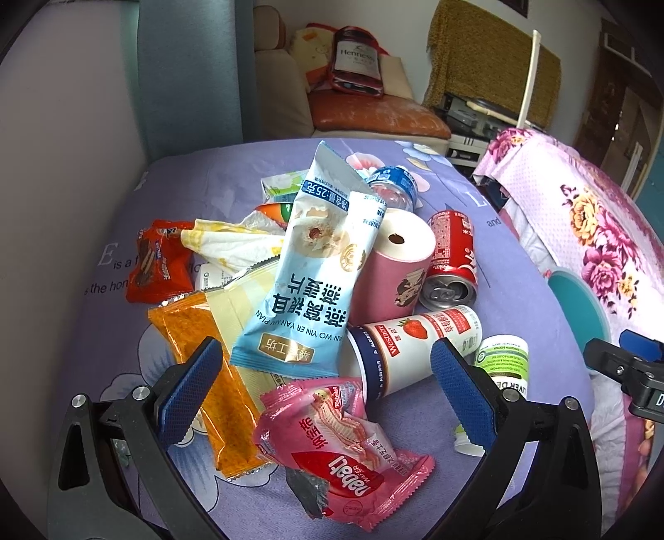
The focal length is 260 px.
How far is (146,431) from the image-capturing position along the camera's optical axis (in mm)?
45

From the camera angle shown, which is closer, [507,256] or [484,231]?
[507,256]

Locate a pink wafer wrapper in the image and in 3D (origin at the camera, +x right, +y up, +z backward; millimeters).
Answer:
(332,445), at (5, -102, -124)

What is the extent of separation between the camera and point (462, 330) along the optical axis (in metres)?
0.163

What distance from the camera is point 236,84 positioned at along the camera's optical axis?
1.346 feet

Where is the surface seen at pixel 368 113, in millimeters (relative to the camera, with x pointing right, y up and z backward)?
(179, 638, -885)

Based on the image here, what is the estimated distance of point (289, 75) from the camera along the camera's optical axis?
2.273 ft

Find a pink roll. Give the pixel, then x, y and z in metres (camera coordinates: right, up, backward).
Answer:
(394, 270), at (0.043, 0.000, -0.154)

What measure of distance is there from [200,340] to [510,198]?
2.787ft

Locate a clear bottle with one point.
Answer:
(394, 187)

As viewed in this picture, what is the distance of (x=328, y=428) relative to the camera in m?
0.125

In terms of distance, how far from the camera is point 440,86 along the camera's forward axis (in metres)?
1.144

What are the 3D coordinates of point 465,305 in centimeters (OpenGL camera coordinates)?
(12.8, -3.1, -20.5)

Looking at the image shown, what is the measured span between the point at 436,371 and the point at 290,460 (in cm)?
9.3

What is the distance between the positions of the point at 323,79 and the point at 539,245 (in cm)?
114.2

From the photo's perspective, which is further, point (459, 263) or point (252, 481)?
point (459, 263)

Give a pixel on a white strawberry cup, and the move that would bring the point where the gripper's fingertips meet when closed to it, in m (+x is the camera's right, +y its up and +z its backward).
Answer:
[415,349], offset (0.057, -0.015, -0.018)

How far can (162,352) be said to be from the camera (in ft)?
0.590

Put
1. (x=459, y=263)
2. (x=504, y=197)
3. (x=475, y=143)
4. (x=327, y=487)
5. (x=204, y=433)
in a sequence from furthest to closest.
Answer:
1. (x=475, y=143)
2. (x=504, y=197)
3. (x=459, y=263)
4. (x=204, y=433)
5. (x=327, y=487)

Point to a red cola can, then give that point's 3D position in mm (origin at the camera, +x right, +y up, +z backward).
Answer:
(452, 258), at (106, 10, -192)

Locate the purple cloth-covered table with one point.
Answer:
(174,187)

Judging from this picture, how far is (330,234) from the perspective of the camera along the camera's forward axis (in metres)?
0.142

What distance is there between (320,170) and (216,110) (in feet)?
1.554
